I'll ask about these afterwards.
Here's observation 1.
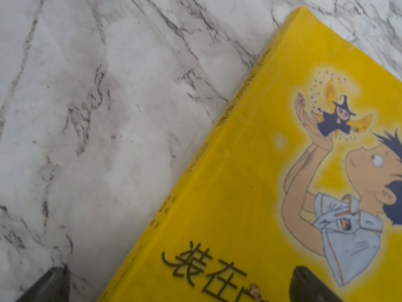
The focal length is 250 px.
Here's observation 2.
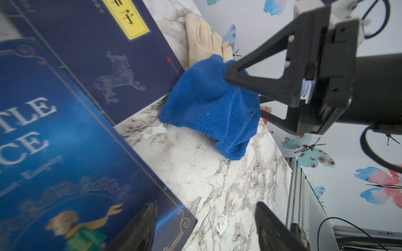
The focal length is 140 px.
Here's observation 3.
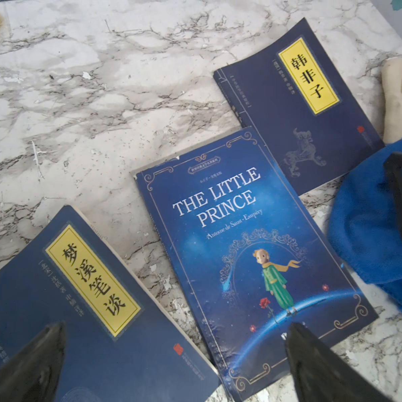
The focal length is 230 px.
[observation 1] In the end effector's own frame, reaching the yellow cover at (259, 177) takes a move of four centimetres to the right, two centimetres up and three centimetres forward.
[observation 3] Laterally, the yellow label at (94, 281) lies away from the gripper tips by six centimetres to the left.
